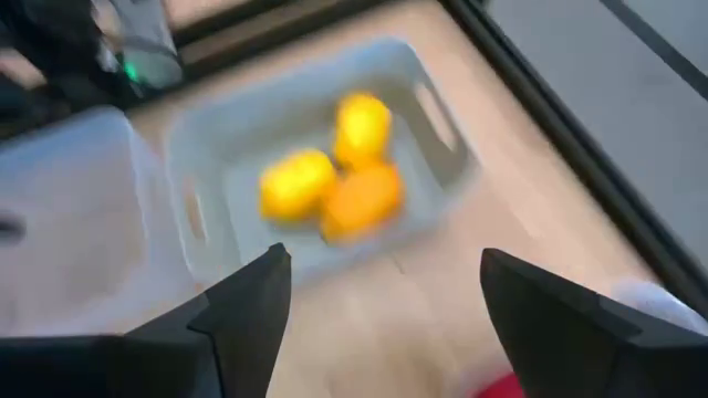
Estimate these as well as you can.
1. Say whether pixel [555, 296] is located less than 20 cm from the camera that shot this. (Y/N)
Y
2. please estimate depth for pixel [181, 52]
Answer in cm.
37.6 cm
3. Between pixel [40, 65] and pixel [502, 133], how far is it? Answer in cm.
40.0 cm
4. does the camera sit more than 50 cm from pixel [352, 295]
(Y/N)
N
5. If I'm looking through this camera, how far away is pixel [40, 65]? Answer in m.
0.300 m
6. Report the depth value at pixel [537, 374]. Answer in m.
0.078 m
